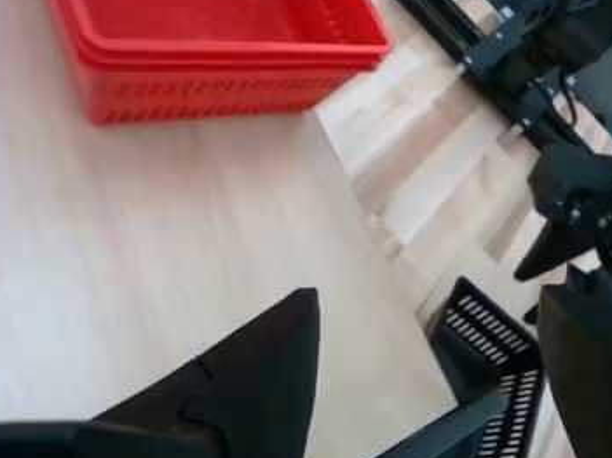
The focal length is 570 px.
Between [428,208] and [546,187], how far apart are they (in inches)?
8.47

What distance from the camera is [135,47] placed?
8.60 inches

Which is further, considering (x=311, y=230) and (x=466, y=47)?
(x=466, y=47)

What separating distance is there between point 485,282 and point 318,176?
30.3cm

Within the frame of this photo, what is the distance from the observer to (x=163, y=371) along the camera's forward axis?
24.1 cm

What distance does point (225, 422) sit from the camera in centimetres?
6.2

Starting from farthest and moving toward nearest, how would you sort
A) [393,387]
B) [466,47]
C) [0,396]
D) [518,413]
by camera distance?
[466,47] > [518,413] > [393,387] > [0,396]

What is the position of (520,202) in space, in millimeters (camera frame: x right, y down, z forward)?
(253, -31, 640)

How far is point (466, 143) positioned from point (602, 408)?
1.962ft

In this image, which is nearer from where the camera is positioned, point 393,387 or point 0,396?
point 0,396

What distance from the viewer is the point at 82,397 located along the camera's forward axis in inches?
8.81

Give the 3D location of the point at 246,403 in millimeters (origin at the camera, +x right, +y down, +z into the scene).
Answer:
(-7, 20, 67)

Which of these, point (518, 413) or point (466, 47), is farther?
point (466, 47)

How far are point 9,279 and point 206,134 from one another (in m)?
0.117

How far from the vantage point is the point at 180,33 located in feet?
1.030

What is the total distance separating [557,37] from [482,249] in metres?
0.278

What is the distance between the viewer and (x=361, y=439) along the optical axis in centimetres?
26.3

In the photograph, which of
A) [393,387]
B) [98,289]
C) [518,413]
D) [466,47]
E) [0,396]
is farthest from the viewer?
[466,47]

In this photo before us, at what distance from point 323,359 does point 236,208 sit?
8.7 cm

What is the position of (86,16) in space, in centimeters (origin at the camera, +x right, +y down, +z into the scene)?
(-8.0, -7.8, 21.6)

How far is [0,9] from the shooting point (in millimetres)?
284

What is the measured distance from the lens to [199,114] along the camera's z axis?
0.970 feet

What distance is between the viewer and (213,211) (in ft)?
0.938
